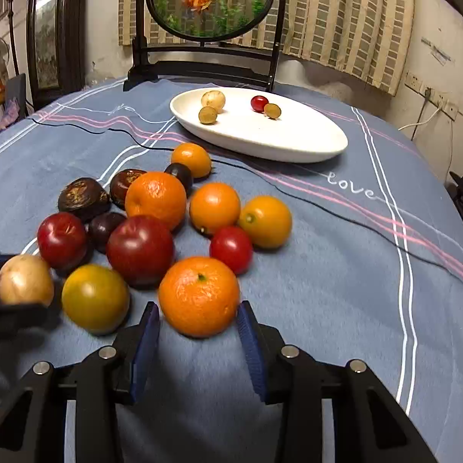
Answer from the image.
Scanning this image right to left, as in Arabic, would you reach the black stand at pixel (142,71) after or before the centre? Format: JSON Answer: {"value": "after"}
Of the right or left border of the picture, which does the black stand at pixel (142,71) sit away from? Format: JSON Answer: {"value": "right"}
